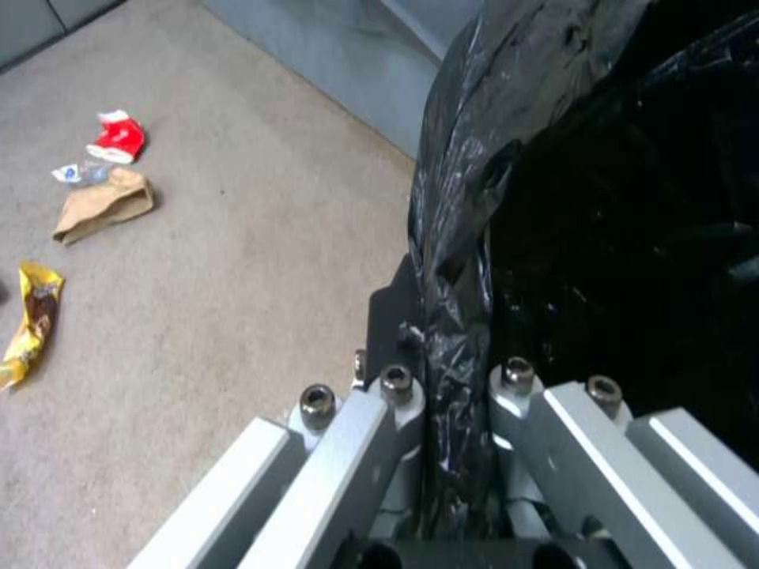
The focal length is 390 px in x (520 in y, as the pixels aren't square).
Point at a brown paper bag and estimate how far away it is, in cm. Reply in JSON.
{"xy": [122, 198], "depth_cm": 73.9}
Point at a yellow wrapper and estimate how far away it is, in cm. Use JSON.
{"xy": [40, 283], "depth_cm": 67.8}
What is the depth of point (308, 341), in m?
0.545
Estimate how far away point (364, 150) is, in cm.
72.3
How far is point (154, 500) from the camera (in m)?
0.476
